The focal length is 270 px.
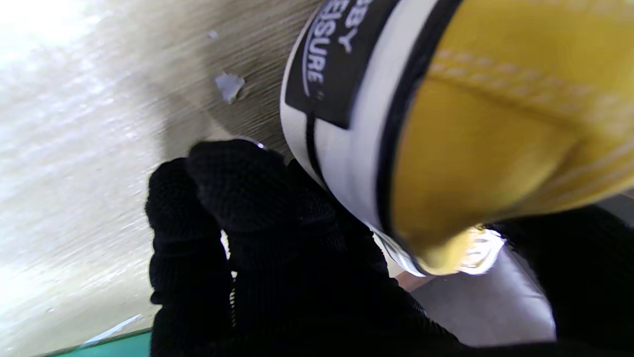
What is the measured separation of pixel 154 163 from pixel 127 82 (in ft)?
0.100

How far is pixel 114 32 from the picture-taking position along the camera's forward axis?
6.0 centimetres

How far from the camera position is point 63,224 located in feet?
0.315

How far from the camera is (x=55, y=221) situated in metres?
0.094

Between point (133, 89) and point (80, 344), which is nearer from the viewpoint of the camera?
point (133, 89)

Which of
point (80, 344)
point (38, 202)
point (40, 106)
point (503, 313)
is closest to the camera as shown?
point (40, 106)

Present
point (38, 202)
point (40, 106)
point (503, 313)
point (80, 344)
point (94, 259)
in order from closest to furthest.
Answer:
point (40, 106) < point (38, 202) < point (94, 259) < point (80, 344) < point (503, 313)

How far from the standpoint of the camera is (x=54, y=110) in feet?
0.220

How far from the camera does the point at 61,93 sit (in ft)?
0.213

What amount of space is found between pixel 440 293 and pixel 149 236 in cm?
50.1

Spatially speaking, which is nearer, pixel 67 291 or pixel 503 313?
pixel 67 291

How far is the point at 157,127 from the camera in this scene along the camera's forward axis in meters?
0.082

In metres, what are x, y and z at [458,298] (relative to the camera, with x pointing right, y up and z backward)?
(0.247, -0.210, -0.471)

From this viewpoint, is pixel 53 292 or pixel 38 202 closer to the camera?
pixel 38 202

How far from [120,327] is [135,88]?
0.607 ft

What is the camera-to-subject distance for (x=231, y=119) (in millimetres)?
90

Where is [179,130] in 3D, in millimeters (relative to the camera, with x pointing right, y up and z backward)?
(-43, 15, -86)

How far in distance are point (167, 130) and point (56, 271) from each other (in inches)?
3.43

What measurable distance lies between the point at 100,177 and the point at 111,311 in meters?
0.118

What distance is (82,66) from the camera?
62mm

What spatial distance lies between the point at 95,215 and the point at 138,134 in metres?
0.042

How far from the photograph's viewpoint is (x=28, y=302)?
12.2cm

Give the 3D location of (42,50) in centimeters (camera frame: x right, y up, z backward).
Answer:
(-5.8, 2.7, -5.7)
